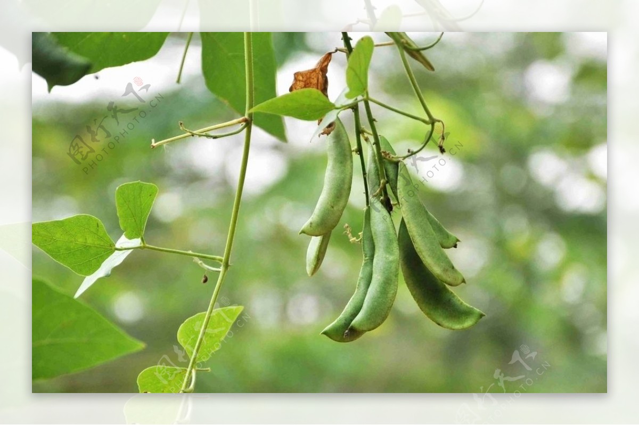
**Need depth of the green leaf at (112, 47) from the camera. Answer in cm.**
71.3 cm.

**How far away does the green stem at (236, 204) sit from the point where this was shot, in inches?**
25.9 in.

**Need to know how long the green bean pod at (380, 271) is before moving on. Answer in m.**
0.076 m.

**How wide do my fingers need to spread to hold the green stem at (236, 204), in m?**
0.003 m.

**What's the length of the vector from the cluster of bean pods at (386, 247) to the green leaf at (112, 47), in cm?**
25.4 cm.

